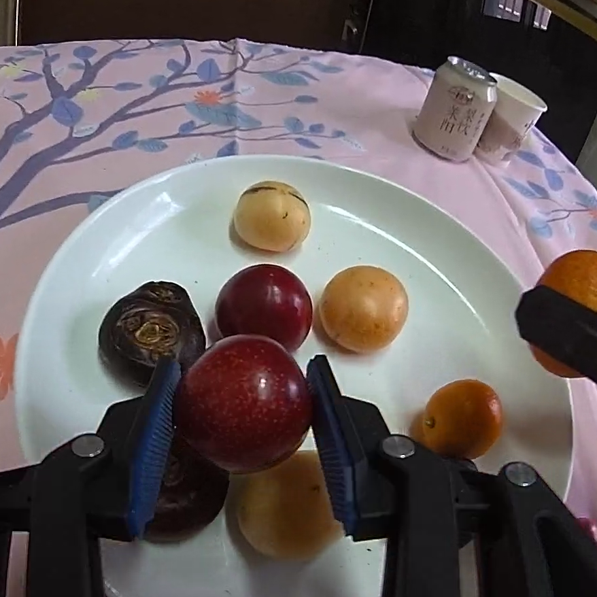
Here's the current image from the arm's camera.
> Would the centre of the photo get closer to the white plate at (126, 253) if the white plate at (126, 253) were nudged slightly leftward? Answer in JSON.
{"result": "no"}
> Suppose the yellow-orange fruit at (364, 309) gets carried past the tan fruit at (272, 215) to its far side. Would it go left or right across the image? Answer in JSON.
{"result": "left"}
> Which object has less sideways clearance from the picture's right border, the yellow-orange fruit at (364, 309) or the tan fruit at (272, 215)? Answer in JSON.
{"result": "the yellow-orange fruit"}
